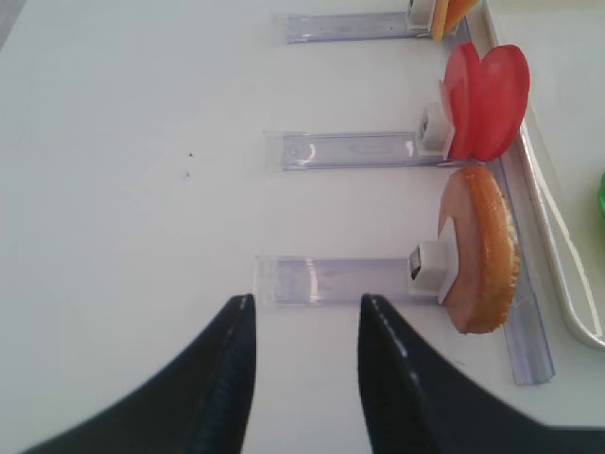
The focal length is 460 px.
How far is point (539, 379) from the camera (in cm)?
28.5
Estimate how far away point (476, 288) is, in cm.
23.5
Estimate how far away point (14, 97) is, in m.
0.431
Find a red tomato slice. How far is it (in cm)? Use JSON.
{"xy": [463, 73], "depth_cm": 31.0}
